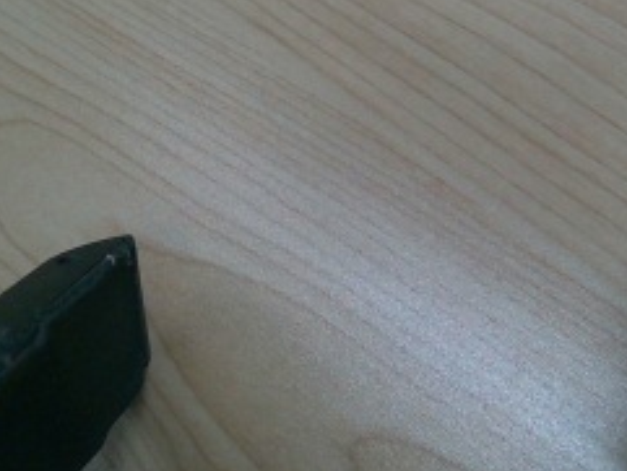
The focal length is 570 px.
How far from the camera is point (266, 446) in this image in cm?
9.3

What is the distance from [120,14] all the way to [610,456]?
0.452 feet

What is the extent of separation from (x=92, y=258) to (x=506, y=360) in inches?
2.62

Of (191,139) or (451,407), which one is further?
(191,139)

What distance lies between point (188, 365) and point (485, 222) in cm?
6.0

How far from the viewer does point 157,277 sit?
0.353 feet

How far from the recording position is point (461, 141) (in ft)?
0.373

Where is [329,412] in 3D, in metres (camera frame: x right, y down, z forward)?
(0.003, 0.029, 0.094)

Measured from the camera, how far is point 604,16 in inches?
4.90

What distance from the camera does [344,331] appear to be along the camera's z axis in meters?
0.100

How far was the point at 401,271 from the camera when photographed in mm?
103

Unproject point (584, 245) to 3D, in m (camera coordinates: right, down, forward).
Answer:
(0.051, 0.002, 0.101)

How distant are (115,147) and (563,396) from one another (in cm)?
9.8

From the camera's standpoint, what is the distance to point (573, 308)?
0.097m

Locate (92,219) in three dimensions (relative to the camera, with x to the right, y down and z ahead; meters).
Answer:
(-0.042, -0.003, 0.114)

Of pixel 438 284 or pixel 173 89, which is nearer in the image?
pixel 438 284

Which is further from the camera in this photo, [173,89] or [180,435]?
[173,89]

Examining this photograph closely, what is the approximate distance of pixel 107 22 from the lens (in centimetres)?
13.7

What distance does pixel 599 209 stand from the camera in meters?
0.104

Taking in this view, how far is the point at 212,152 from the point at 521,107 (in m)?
0.065
